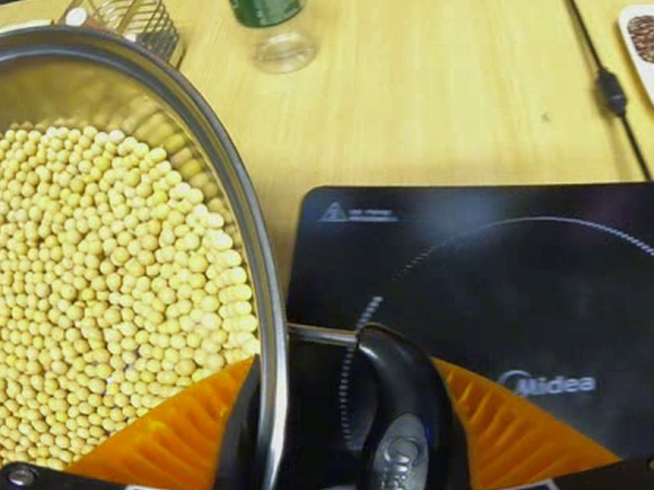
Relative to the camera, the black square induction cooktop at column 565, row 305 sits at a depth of 229 mm.
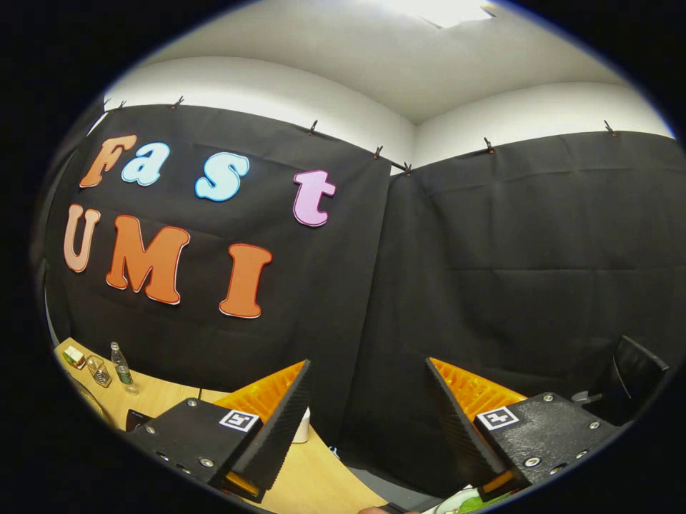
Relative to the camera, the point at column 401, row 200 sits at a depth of 1050 mm.
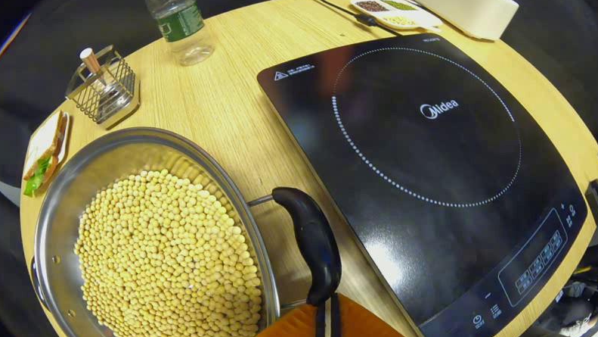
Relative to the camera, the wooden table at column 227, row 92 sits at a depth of 278 mm.
